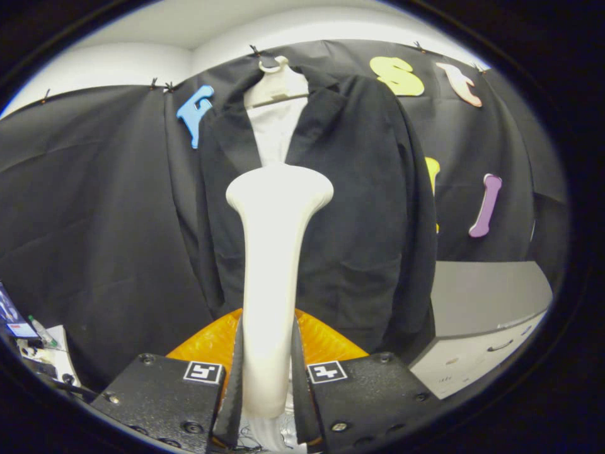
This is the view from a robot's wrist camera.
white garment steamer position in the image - (274,265)
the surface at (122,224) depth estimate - 61.9 cm
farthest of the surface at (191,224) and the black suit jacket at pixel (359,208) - The surface at (191,224)
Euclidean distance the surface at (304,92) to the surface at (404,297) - 46.3 cm
